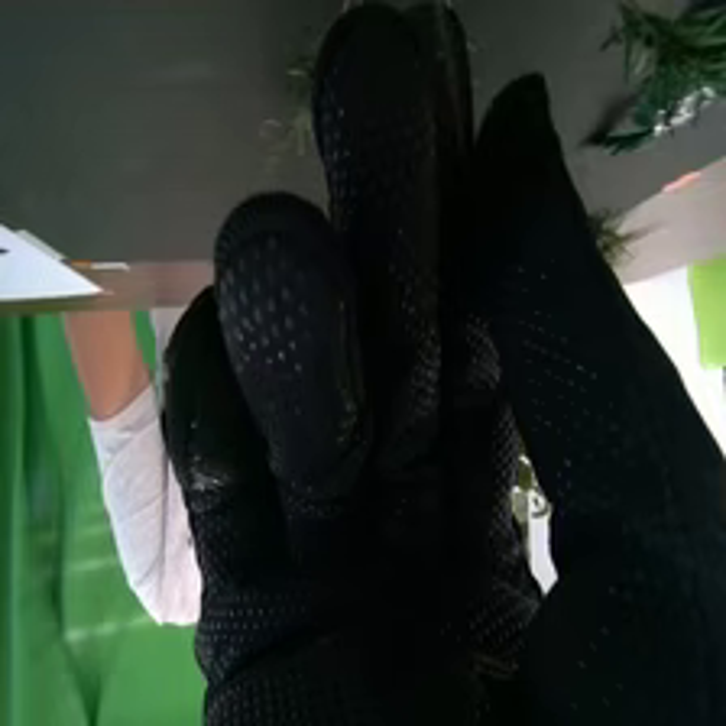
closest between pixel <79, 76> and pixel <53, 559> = Pixel <79, 76>.
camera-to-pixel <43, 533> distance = 1152 millimetres.
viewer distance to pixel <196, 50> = 121 millimetres.
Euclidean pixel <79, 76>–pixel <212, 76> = 45 millimetres.
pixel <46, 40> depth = 114 millimetres.
